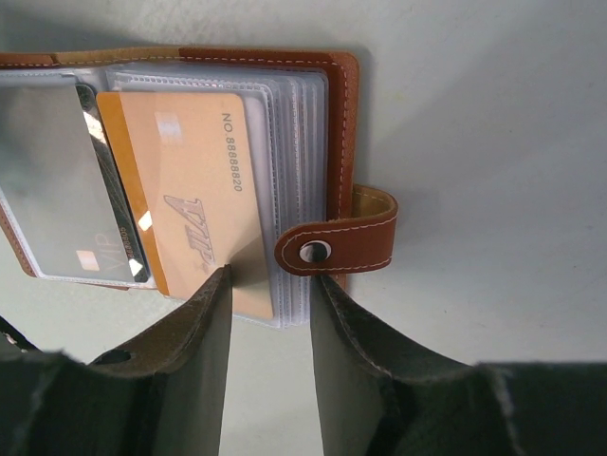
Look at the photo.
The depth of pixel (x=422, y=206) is 5.3in.
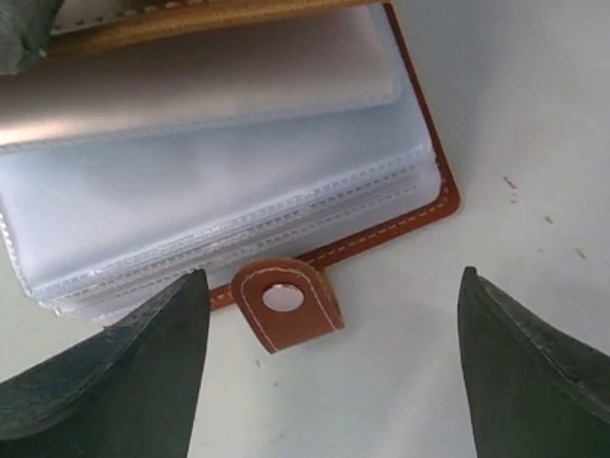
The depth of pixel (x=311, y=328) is 6.5in.
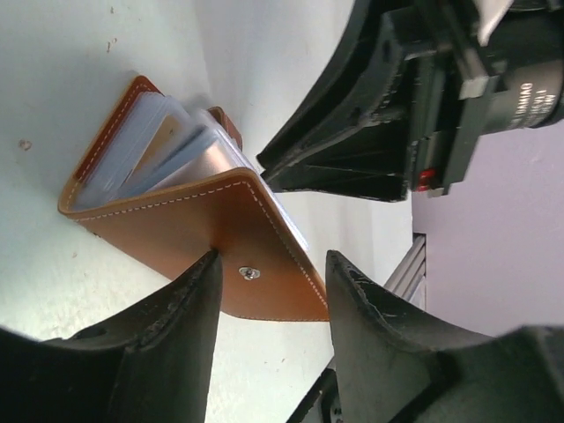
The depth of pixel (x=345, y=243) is 15.3in.
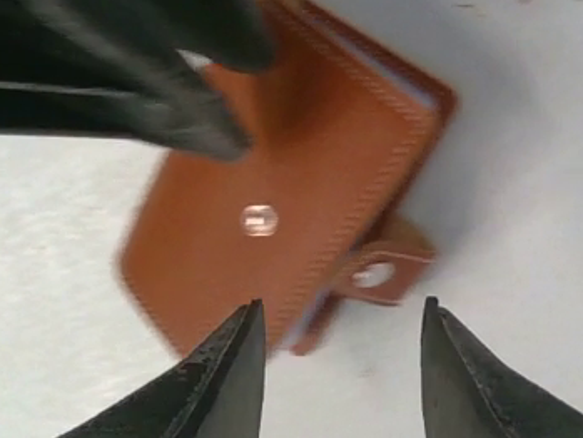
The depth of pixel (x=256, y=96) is 8.1in.
